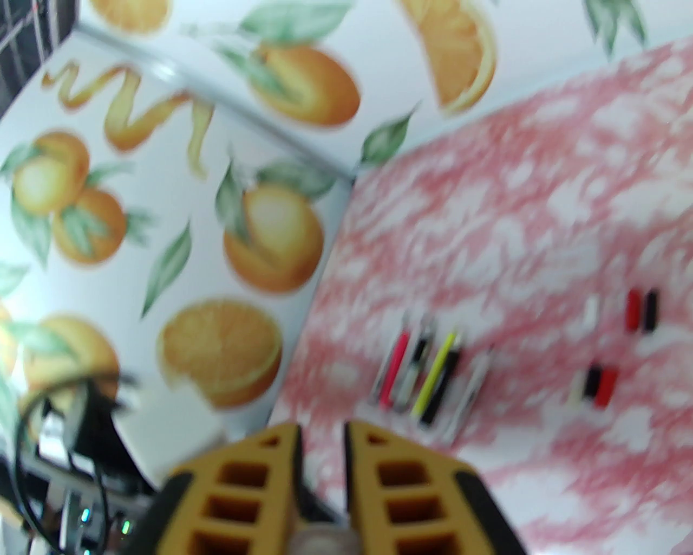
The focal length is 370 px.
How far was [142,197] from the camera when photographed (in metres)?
0.73

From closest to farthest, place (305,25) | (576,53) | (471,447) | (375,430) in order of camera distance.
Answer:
(375,430), (471,447), (576,53), (305,25)

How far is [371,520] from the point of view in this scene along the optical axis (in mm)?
48

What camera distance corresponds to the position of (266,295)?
86.4 cm

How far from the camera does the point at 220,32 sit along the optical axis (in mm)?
631

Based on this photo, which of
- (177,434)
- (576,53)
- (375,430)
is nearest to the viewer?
(375,430)

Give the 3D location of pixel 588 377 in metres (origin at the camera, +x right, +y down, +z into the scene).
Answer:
(0.244, 0.107, 0.250)

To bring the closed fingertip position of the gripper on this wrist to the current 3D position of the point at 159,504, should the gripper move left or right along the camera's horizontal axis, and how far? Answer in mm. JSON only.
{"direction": "left", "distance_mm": 32}

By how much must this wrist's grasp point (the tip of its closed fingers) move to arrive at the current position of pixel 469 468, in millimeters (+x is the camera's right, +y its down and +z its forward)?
(27, -7, -31)

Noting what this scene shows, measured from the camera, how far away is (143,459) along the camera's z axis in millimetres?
101

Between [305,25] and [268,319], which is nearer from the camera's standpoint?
[305,25]

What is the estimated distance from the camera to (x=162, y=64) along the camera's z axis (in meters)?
0.75

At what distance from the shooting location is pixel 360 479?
0.199ft

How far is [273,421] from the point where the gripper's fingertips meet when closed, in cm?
70.2

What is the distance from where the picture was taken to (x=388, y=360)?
50.7 cm

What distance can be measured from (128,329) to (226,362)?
0.24 m

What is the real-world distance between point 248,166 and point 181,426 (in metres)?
0.83

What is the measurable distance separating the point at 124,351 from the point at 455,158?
77.9 cm

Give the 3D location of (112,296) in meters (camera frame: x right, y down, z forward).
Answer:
(-0.461, 0.077, 0.682)

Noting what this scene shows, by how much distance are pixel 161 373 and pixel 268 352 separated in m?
0.27

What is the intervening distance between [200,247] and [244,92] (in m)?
0.39

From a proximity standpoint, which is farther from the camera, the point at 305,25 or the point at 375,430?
the point at 305,25

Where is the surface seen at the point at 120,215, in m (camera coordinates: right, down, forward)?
(-0.457, -0.102, 0.706)

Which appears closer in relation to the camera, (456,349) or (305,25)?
(456,349)

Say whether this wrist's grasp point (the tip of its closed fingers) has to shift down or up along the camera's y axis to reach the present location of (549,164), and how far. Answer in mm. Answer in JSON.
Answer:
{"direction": "up", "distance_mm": 181}

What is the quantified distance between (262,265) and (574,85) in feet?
2.52

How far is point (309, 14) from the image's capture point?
0.54 metres
